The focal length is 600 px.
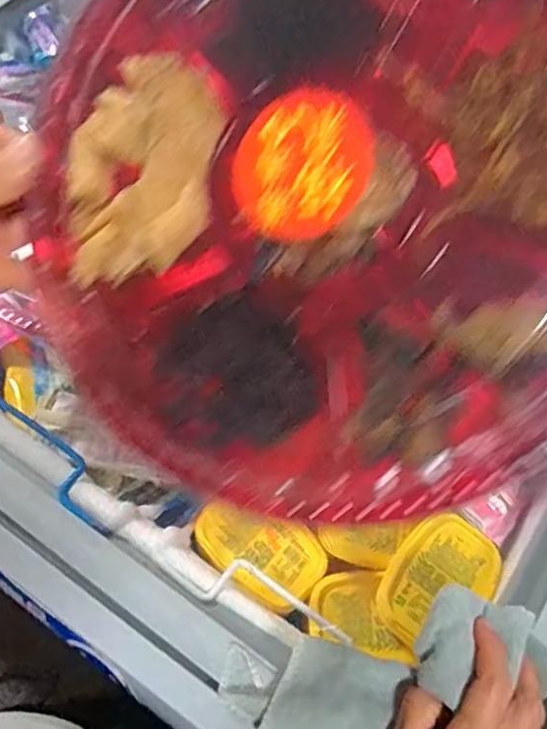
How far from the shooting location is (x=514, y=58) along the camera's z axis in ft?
0.736

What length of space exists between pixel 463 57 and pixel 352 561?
444 mm

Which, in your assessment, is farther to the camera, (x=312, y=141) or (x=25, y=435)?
(x=25, y=435)

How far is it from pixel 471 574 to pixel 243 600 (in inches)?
7.98

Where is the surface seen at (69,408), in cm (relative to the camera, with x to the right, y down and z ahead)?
(-20.9, 4.7, 61.7)

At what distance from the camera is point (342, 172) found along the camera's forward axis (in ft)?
0.706

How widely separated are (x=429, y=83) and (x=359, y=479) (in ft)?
0.498

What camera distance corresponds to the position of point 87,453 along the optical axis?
594 mm

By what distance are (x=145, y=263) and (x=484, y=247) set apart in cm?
13.6

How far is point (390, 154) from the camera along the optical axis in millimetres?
228

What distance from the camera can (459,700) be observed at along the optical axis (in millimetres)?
346

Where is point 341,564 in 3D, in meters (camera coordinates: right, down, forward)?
(0.065, 0.191, 0.560)

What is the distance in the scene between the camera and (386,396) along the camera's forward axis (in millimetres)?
231

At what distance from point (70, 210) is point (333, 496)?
0.167 meters

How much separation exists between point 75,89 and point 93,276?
0.078 m

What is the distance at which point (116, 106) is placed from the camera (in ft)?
0.861

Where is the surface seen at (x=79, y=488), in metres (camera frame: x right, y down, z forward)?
(-0.168, 0.110, 0.520)

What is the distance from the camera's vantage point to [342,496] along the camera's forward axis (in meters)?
0.233

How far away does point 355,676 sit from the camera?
382 mm
